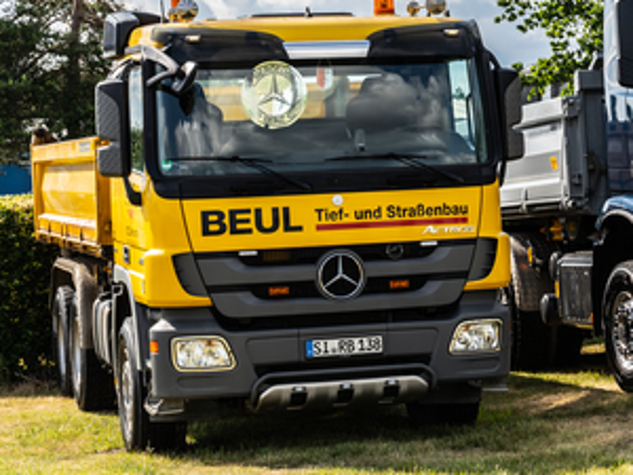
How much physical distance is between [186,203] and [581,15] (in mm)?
25494

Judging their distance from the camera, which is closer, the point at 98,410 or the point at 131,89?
the point at 131,89

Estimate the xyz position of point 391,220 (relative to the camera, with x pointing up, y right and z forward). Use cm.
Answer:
(11, 47, 835)

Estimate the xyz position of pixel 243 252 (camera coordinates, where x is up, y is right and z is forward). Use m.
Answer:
(-0.09, -0.44, 8.25)

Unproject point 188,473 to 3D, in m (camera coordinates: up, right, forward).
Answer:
(-1.43, -0.77, 8.24)

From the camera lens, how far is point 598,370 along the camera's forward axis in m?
12.6

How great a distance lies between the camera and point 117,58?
9.93 meters

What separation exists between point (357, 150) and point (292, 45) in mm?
796

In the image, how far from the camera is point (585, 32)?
1223 inches

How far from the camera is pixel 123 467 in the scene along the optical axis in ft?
27.9

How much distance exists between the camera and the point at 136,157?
8572 millimetres

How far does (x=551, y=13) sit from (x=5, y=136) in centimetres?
1730

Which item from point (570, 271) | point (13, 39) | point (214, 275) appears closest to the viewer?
point (214, 275)

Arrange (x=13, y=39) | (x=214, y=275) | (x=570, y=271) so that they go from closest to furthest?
(x=214, y=275) → (x=570, y=271) → (x=13, y=39)

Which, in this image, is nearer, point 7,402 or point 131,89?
point 131,89

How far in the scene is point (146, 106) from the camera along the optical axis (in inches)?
329

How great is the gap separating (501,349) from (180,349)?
6.73 ft

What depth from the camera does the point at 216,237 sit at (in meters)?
8.23

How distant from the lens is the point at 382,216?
8334mm

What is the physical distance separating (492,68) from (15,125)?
110 ft

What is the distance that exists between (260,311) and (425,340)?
106 cm

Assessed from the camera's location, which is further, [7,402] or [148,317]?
[7,402]

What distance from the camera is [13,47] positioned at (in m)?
39.5
